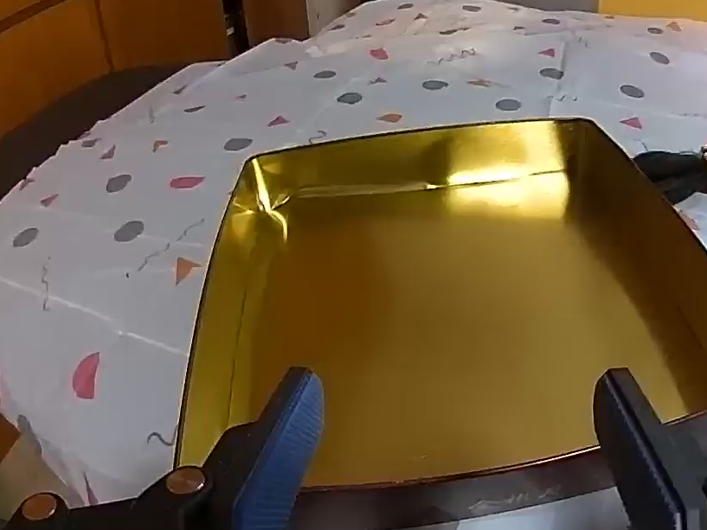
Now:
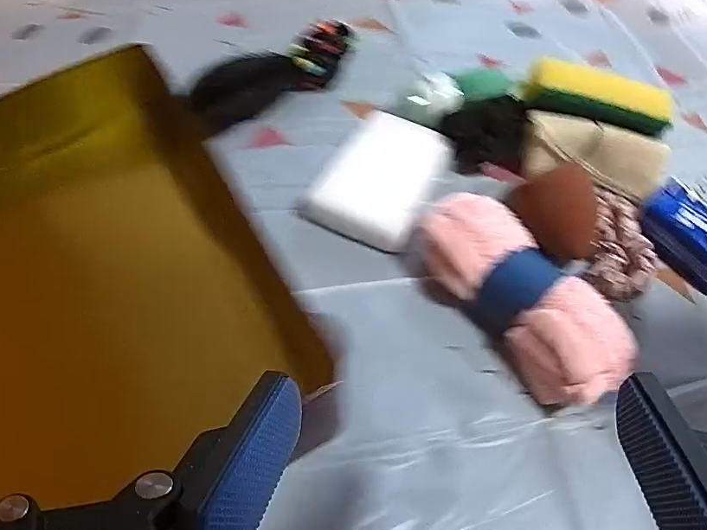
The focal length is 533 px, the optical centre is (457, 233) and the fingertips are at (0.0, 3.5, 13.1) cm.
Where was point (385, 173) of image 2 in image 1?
out of view
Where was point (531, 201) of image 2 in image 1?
out of view
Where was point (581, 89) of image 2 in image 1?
out of view
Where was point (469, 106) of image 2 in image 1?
out of view
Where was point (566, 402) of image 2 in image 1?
out of view
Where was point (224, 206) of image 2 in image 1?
[687, 259]
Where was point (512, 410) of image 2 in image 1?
out of view
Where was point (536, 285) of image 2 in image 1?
out of view
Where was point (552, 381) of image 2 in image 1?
out of view
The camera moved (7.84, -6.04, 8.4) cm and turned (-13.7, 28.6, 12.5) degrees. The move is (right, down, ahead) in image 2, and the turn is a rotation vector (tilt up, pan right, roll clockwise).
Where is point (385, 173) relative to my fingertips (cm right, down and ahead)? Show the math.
In image 1: out of view, so can't triangulate
Depth by eye ≈ 30.0 cm
Right of the camera = (x - centre x) * depth / focal length = (385 - 457) * 30.0 / 533 = -4.1 cm
Down from the camera = (y - centre y) * depth / focal length = (173 - 233) * 30.0 / 533 = -3.4 cm
From the fingertips = (right, down, depth) - fingertips = (-4.1, -3.4, 30.0) - (0.0, 3.5, 13.1) = (-4.1, -6.9, 16.9) cm
Between the fingers? no
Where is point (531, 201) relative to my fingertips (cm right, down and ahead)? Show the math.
In image 1: out of view, so can't triangulate
Depth by eye ≈ 30.2 cm
Right of the camera = (x - centre x) * depth / focal length = (531 - 457) * 30.2 / 533 = 4.2 cm
Down from the camera = (y - centre y) * depth / focal length = (201 - 233) * 30.2 / 533 = -1.8 cm
From the fingertips = (right, down, depth) - fingertips = (4.2, -1.8, 30.2) - (0.0, 3.5, 13.1) = (4.2, -5.3, 17.1) cm
Between the fingers? no
